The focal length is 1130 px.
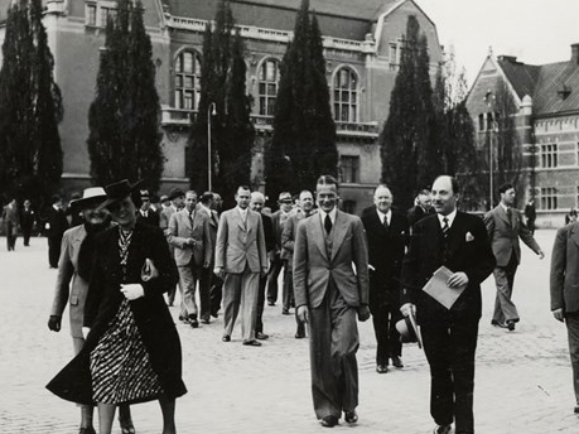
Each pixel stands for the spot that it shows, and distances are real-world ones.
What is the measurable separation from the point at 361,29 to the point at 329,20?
2.76 meters

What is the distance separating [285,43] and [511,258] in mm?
53511

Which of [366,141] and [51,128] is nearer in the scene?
[51,128]

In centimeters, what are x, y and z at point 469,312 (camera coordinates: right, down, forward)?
(127, 67, 798)

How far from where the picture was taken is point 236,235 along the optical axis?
1465cm

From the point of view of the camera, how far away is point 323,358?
8696 millimetres

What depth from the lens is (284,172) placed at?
57.8 meters

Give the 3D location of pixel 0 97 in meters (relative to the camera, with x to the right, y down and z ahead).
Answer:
(-13.18, -5.44, 51.39)

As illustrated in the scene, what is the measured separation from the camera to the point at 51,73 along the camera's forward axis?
52003 millimetres

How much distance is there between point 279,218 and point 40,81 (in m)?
34.8

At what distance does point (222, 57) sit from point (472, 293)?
48.8 meters

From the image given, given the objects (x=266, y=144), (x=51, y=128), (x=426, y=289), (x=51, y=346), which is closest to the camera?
(x=426, y=289)

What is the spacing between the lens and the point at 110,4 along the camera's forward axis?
196 feet

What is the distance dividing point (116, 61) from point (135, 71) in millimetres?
987

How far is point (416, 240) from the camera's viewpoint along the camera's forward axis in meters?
8.34

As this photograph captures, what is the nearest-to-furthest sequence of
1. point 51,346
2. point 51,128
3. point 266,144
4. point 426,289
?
1. point 426,289
2. point 51,346
3. point 51,128
4. point 266,144

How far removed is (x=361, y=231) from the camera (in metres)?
9.08

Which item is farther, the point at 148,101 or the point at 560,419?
the point at 148,101

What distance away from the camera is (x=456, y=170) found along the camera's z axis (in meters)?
66.7

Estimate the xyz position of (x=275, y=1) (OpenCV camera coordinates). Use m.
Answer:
(-0.85, -13.16, 69.08)

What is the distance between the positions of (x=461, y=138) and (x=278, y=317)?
5171 cm

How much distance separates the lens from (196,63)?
211 ft
